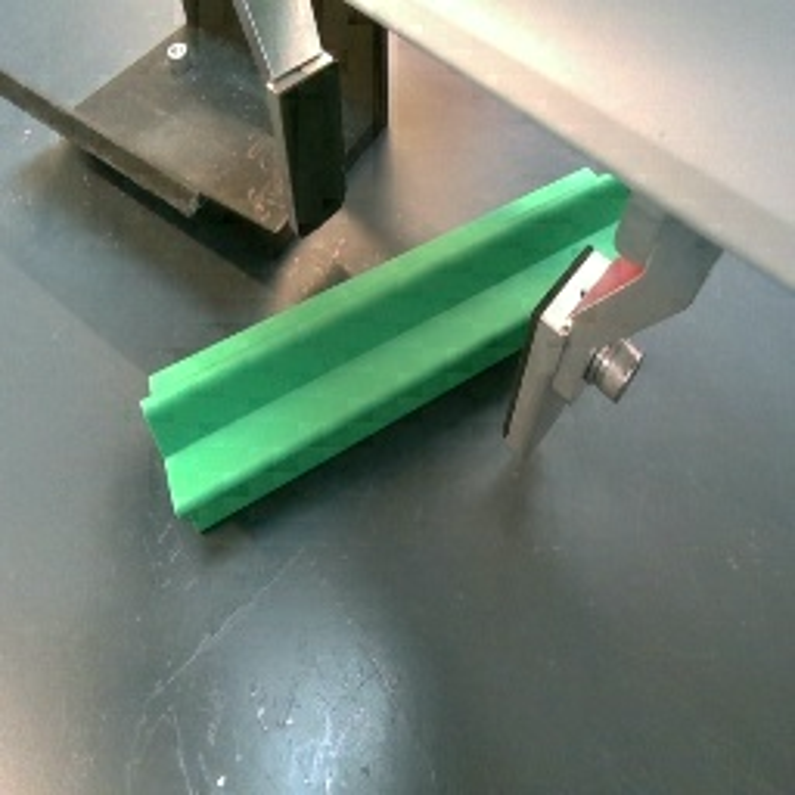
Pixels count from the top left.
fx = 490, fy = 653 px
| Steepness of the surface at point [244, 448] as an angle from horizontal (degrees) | 1 |
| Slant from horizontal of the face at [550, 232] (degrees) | 66 |
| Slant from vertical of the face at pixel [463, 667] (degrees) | 90 |
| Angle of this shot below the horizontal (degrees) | 55 |
